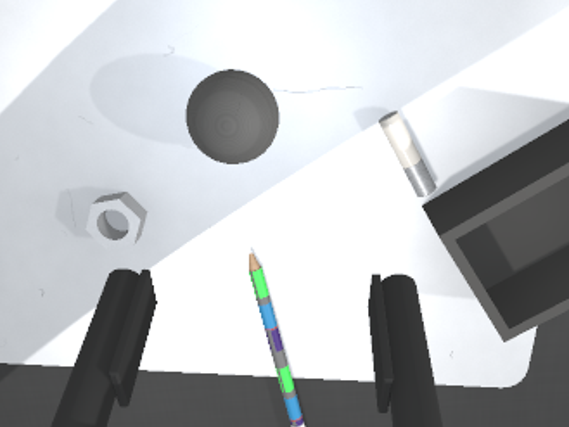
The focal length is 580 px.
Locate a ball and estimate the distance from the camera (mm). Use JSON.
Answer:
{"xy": [232, 116], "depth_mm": 249}

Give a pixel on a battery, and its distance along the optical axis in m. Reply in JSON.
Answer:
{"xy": [407, 154], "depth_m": 0.283}

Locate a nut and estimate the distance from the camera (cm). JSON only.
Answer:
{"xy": [108, 230], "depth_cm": 30.8}

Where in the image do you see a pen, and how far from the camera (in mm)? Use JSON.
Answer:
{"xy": [277, 348], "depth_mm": 325}

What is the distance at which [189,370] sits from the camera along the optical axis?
341mm

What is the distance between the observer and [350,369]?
1.103 feet

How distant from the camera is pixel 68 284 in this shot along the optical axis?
0.33m

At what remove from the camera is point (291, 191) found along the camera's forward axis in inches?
11.92

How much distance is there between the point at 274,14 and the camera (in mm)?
275

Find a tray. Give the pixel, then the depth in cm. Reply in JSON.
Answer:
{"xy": [559, 223], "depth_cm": 29.8}

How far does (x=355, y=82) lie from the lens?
0.930 feet
